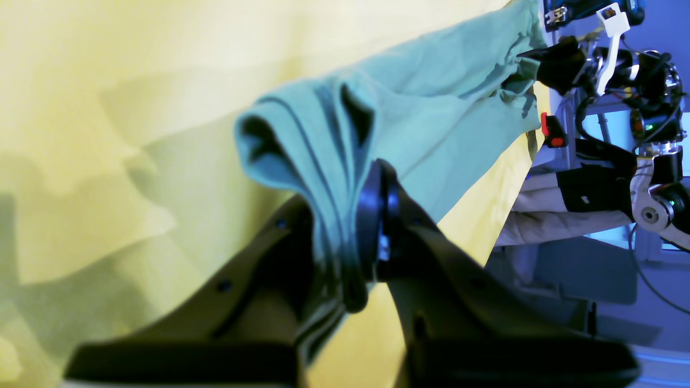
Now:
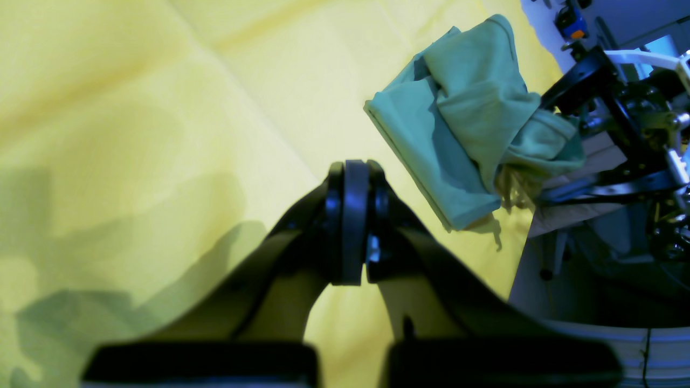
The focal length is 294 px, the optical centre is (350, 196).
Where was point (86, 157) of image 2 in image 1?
out of view
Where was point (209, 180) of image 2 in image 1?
[284, 32]
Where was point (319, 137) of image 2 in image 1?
[388, 48]
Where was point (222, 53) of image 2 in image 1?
out of view
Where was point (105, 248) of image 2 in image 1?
[153, 47]
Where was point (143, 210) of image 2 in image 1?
[208, 26]
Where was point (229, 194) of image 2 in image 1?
[299, 59]
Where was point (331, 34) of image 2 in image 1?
out of view
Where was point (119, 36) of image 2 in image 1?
out of view
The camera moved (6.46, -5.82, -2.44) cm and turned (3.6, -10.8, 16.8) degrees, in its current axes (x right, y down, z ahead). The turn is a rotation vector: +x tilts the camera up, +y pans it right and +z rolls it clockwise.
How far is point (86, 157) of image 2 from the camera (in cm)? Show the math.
Match in image 1: out of view, so can't triangulate
Estimated depth ≈ 16.0 cm
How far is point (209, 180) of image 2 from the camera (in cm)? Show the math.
Match in image 1: (284, 32)
Lens distortion: small
Without the rotation = (284, 32) rotated by (-3.6, 10.8, -16.8) degrees = (302, 77)
Disparity in y = 77 - 180 = -103 px
Pixels from centre = 77 - 196 = -119 px
Depth = (focal length * move down - pixels from centre * move ahead) / disparity = (294 * (-5.82) - (-119) * (-2.44)) / (-103) = (-1711.08 - 290.36) / (-103) = -2001.44 / (-103) = 19.4 cm
